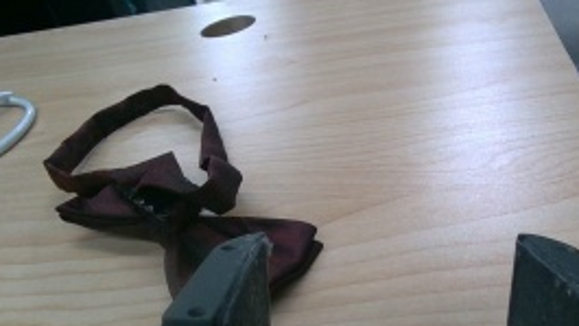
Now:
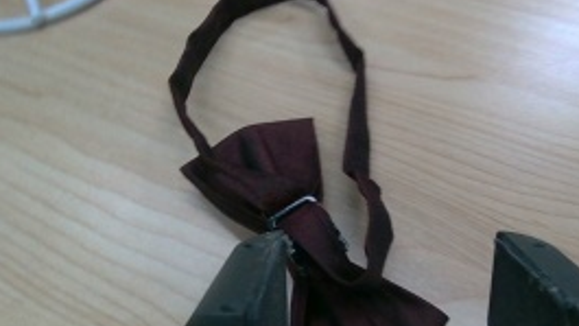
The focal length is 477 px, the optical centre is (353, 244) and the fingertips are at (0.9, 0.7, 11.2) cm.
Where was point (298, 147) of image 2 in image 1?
[161, 172]
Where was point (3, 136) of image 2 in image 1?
out of view
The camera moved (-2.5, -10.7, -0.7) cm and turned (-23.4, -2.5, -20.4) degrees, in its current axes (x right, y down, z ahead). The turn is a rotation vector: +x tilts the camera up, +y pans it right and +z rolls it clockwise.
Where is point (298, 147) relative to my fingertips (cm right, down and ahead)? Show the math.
Match in image 1: (161, 172)
Lens distortion: small
Without the rotation = (161, 172) rotated by (23.4, 2.5, 20.4) degrees = (232, -123)
Shift in y = -123 − 147 = -270 px
Pixels from centre = -123 − 244 = -367 px
Depth = (focal length × move down − pixels from centre × move ahead) ÷ shift = (477 × (-10.7) − (-367) × (-0.7)) ÷ (-270) = (-5103.9 − 256.9) ÷ (-270) = -5360.8 ÷ (-270) = 19.9 cm
Right of the camera = (x − centre x) × depth ÷ focal length = (298 − 353) × 19.9 ÷ 477 = -2.3 cm
Down from the camera = (y − centre y) × depth ÷ focal length = (147 − 244) × 19.9 ÷ 477 = -4.0 cm
Offset = (right, down, depth) − fingertips = (-2.3, -4.0, 19.9) − (0.9, 0.7, 11.2) = (-3.2, -4.7, 8.7) cm
Between the fingers? no
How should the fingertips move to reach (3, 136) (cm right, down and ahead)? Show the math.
Match in image 1: out of view, so can't triangulate
Depth ≈ 21.5 cm
Right of the camera ≈ -16.0 cm
Down from the camera ≈ -4.9 cm
Offset = (right, down, depth) − fingertips = (-16.0, -4.9, 21.5) − (0.9, 0.7, 11.2) = (-16.9, -5.6, 10.3) cm
Between the fingers? no
